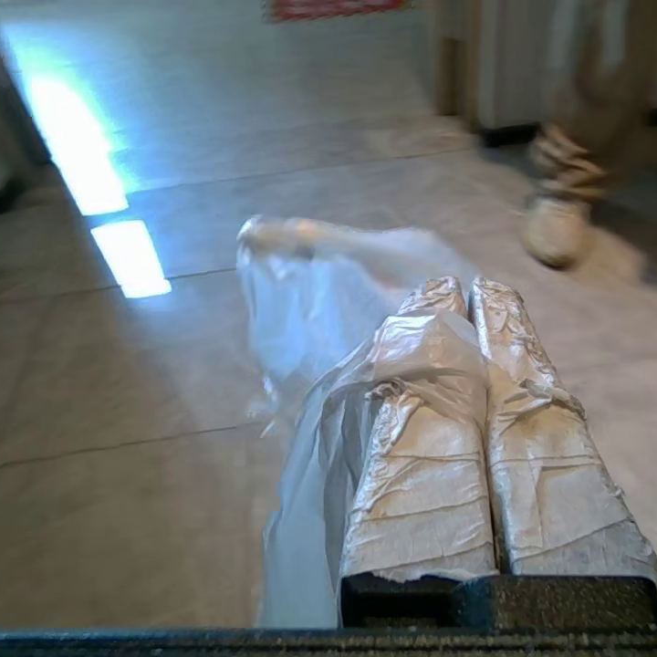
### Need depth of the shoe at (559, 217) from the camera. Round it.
47 inches

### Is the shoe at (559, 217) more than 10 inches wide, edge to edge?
No

